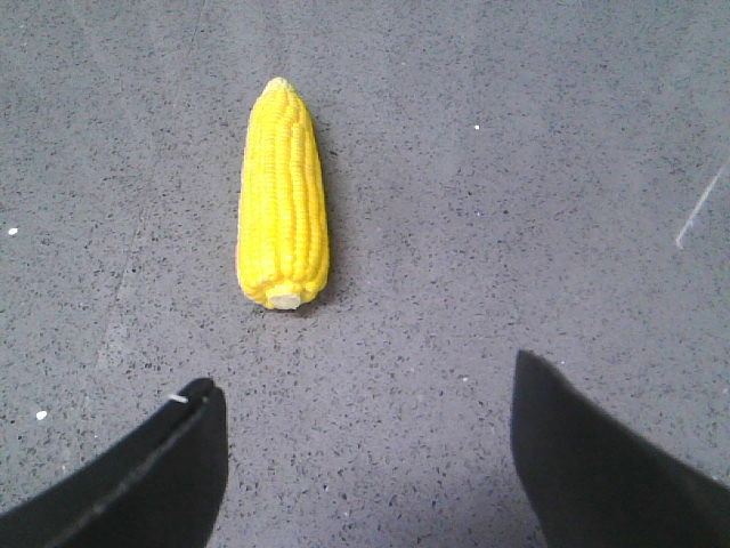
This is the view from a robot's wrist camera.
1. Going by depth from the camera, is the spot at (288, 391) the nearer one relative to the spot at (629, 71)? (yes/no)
Yes
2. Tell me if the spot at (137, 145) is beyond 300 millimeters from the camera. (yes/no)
Yes
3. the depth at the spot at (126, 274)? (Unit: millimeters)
About 341 millimeters
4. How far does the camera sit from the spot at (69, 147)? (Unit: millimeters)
About 402 millimeters
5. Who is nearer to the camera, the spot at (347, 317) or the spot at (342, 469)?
The spot at (342, 469)
